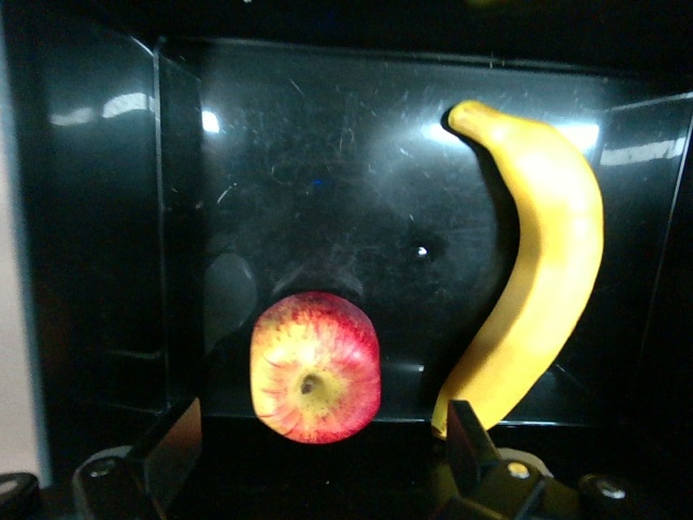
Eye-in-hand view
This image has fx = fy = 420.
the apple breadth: 6.0 centimetres.
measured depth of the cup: Can't see any cup.
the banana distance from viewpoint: 21.6 centimetres.
